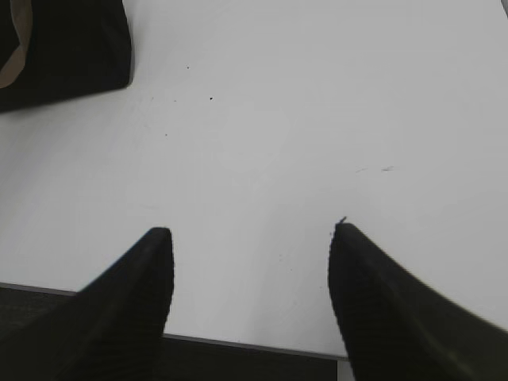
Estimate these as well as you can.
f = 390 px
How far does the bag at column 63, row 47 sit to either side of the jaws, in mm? Approximately 200 mm left.
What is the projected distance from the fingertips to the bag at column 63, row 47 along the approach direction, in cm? Estimated 35.8 cm.
